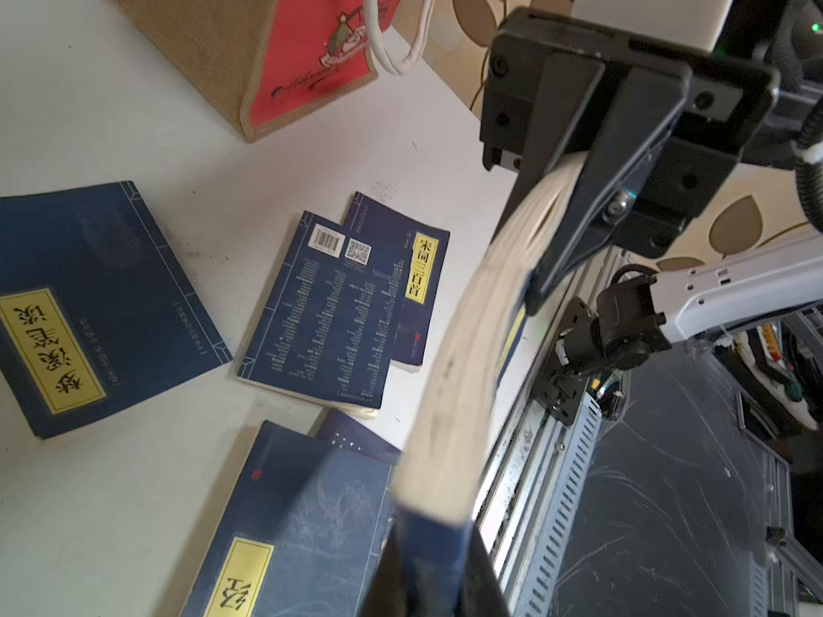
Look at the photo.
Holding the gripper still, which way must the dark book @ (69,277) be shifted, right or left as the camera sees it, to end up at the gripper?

right

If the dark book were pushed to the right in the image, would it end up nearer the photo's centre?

yes

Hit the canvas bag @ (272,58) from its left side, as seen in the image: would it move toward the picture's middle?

yes

